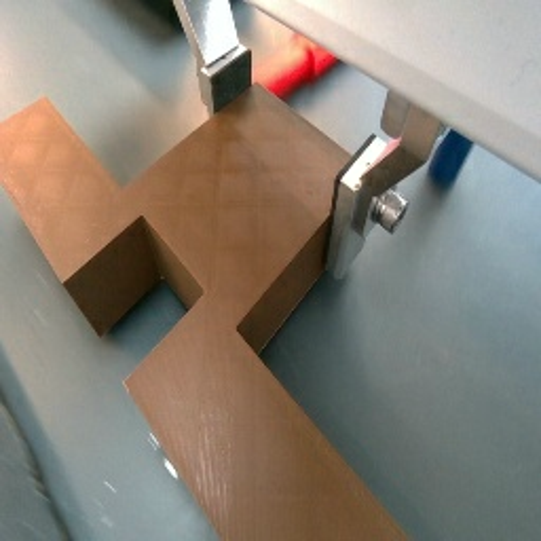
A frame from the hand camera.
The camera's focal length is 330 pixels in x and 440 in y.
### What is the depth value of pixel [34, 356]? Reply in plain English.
The camera sees pixel [34, 356] at a depth of 5.1 inches.

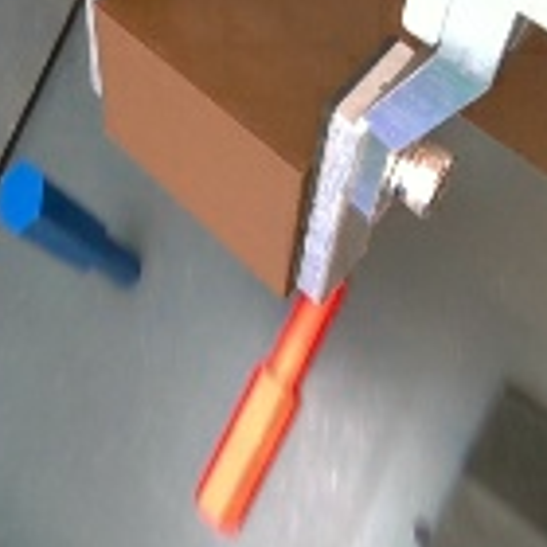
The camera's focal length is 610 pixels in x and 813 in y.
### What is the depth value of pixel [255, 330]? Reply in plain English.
The camera sees pixel [255, 330] at a depth of 11.8 inches.

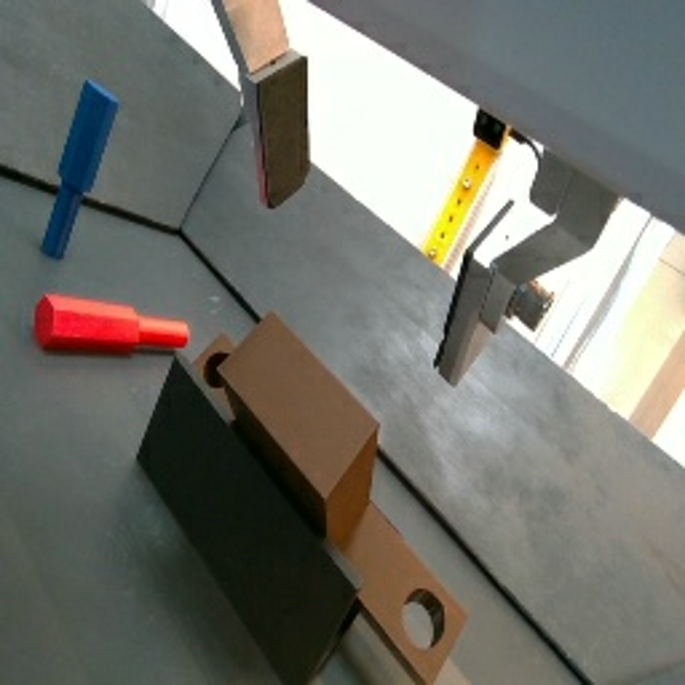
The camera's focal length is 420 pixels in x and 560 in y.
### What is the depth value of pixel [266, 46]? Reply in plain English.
The camera sees pixel [266, 46] at a depth of 5.2 inches.

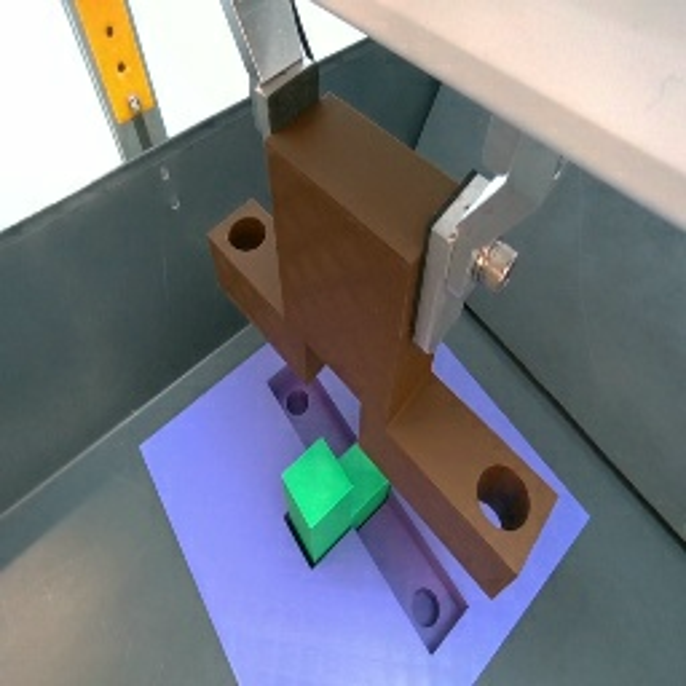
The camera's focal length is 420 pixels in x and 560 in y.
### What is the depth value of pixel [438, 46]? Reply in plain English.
The camera sees pixel [438, 46] at a depth of 3.0 inches.

